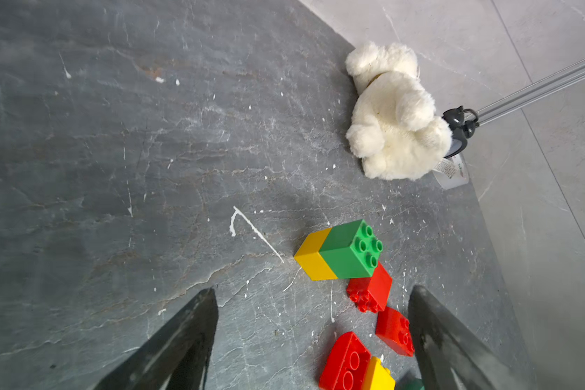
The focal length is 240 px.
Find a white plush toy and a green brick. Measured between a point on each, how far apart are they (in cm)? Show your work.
White plush toy: pixel (398, 135), depth ~ 34.3 cm
Green brick: pixel (351, 249), depth ~ 18.7 cm
Difference in the image plane ~ 14.2 cm
Depth difference = 34.3 - 18.7 = 15.6 cm
Total distance = sqrt(difference in the image plane**2 + depth difference**2) = sqrt(14.2**2 + 15.6**2) = 21.1 cm
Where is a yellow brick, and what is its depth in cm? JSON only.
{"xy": [309, 259], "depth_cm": 22.6}
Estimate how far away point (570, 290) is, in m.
0.585
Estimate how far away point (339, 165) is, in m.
0.337
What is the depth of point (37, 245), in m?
0.135
